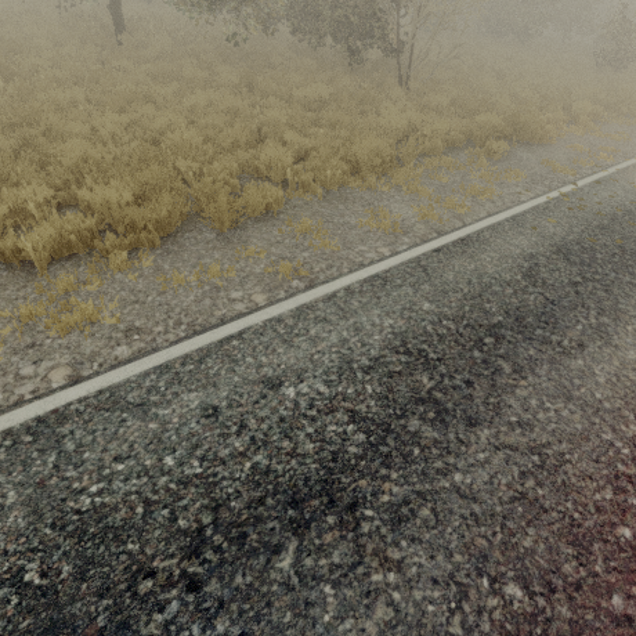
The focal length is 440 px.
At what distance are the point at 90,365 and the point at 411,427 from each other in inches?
113

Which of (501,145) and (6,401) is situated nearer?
(6,401)

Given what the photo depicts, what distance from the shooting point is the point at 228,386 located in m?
3.80

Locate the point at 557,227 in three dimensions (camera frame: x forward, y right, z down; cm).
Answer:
(661, 378, -143)

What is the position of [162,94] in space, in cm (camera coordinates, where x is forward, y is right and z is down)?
(1020, -352, -513)

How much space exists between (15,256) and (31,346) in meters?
1.46

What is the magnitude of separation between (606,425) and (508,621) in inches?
75.8

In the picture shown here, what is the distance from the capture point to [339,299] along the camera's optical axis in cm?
487

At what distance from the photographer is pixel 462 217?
702cm

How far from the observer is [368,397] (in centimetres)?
375

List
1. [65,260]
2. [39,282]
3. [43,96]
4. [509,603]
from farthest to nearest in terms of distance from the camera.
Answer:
[43,96]
[65,260]
[39,282]
[509,603]

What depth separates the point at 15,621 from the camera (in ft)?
8.15

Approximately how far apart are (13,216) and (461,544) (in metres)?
6.35

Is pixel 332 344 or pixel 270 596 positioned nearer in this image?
pixel 270 596

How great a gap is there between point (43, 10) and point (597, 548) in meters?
23.8

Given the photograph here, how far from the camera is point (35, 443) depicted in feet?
11.0

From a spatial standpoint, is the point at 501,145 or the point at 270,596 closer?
the point at 270,596

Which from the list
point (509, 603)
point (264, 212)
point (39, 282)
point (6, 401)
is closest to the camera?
point (509, 603)

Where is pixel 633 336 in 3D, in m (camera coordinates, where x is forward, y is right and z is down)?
(4.54, 3.42, 0.20)

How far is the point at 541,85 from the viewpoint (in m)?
15.4

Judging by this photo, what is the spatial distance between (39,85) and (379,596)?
37.8ft

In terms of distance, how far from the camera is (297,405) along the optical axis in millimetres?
3655

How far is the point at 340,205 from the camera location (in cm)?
708
